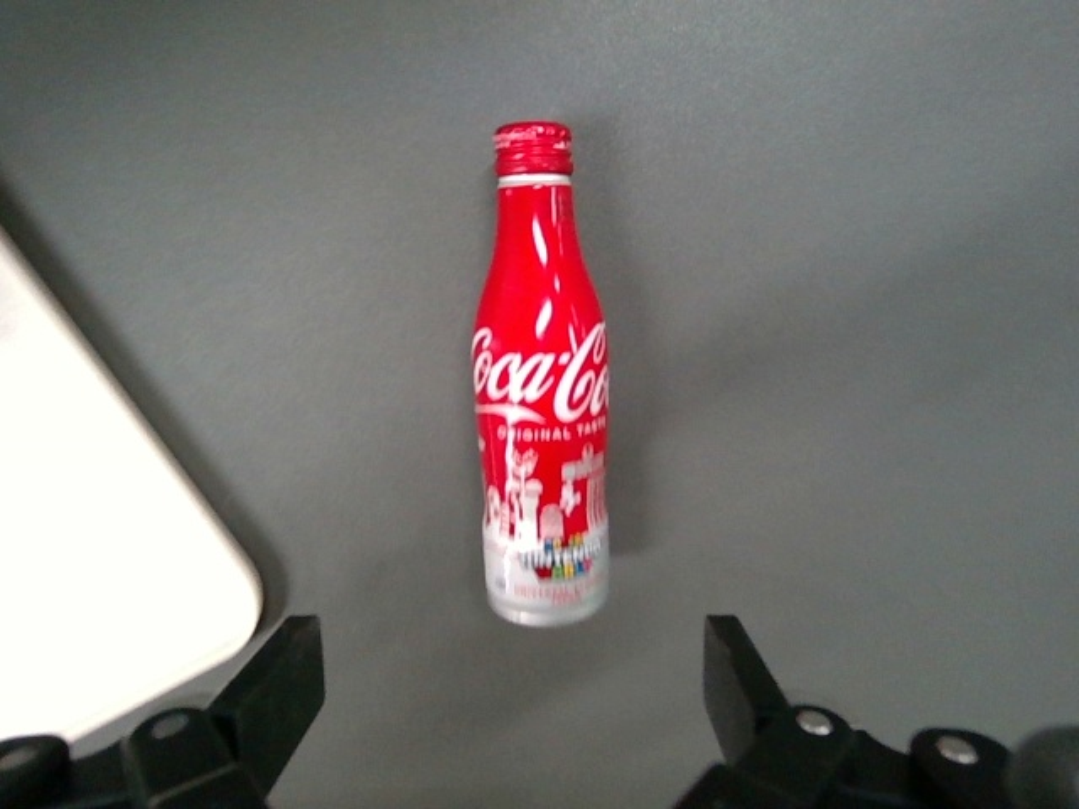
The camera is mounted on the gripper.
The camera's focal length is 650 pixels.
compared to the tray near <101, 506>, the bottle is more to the right in this shot.
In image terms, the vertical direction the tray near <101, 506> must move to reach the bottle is up.
